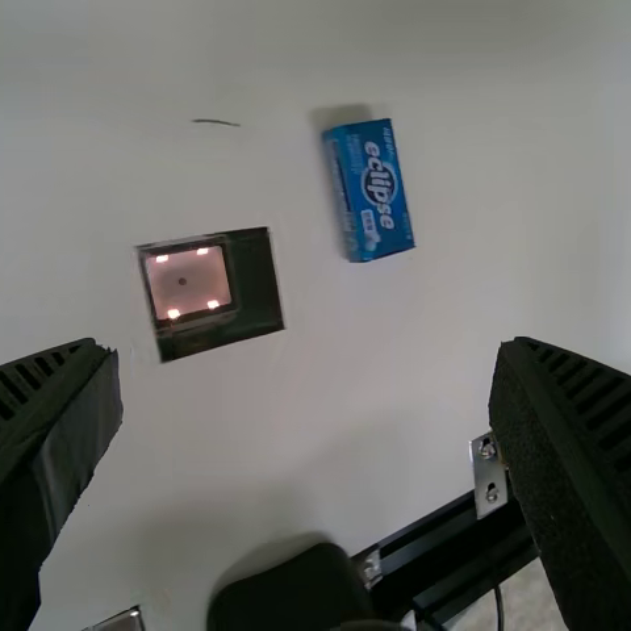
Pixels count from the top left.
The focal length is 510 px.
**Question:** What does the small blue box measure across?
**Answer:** About 39 mm.

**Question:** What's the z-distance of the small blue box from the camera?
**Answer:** Maybe 283 mm.

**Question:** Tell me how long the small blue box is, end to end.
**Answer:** around 74 mm

